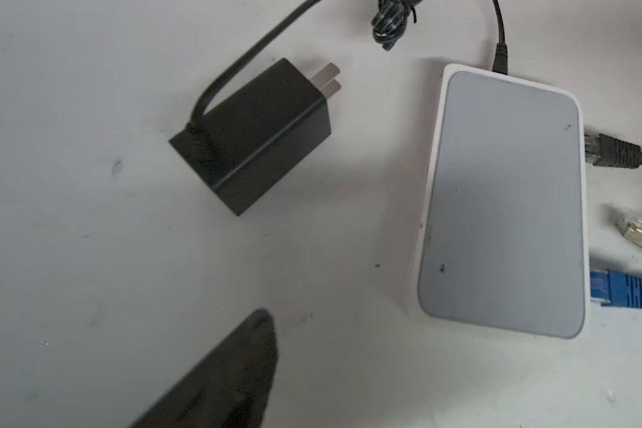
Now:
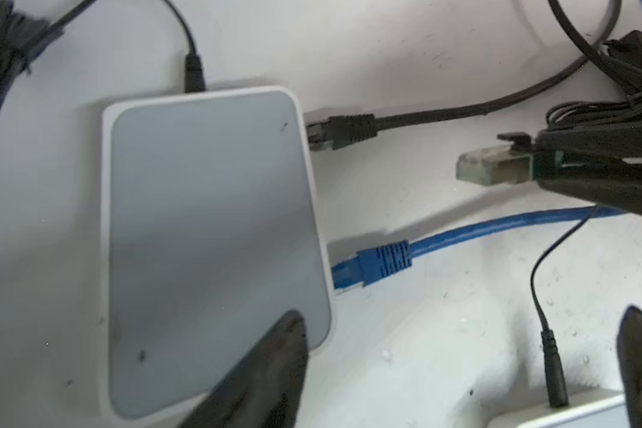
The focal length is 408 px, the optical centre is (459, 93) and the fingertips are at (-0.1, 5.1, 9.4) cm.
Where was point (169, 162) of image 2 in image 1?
[483, 123]
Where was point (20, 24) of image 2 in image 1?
out of view
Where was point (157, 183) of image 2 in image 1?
[473, 136]
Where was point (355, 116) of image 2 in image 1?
[624, 142]
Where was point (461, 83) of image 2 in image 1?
out of view
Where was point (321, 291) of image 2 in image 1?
[580, 288]
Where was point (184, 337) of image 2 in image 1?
[472, 270]
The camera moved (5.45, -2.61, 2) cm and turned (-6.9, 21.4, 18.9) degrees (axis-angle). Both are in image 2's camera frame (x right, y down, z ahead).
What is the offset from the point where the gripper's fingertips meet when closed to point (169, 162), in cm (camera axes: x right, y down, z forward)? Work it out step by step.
Match in image 1: (483, 123)
Lens distortion: small
With the camera's turn undone = (483, 123) rotated by (6.9, -21.4, -18.9) degrees = (330, 91)
Disparity in x = 330 - 169 = 161 px
Pixels from centre = 330 - 459 = -129 px
Depth = (focal length * move right - pixels from centre * move ahead) / disparity = (408 * 5.45 - (-129) * 2) / 161 = (2223.6 - (-258)) / 161 = 2481.6 / 161 = 15.4 cm
Right of the camera ≈ -11.0 cm
Down from the camera ≈ 2.4 cm
Offset = (right, down, depth) - fingertips = (-11.0, 2.4, 15.4) - (-0.1, 5.1, 9.4) = (-10.9, -2.7, 6.0) cm
Between the fingers? no
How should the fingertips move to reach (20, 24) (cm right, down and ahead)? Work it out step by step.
Match in image 1: out of view, so can't triangulate
Estimated depth ≈ 16.3 cm
Right of the camera ≈ -17.7 cm
Down from the camera ≈ -2.6 cm
Offset = (right, down, depth) - fingertips = (-17.7, -2.6, 16.3) - (-0.1, 5.1, 9.4) = (-17.6, -7.7, 6.9) cm
Between the fingers? no
